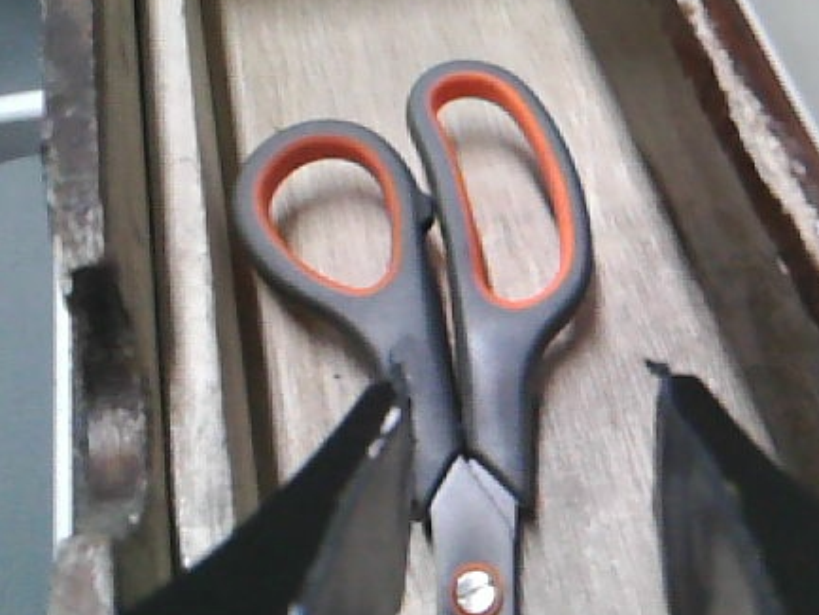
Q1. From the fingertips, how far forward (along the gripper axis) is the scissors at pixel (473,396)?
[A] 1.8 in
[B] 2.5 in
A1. B

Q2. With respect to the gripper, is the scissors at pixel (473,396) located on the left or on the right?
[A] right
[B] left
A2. B

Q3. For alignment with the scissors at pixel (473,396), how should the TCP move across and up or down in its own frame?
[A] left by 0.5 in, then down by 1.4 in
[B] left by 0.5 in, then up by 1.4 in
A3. A

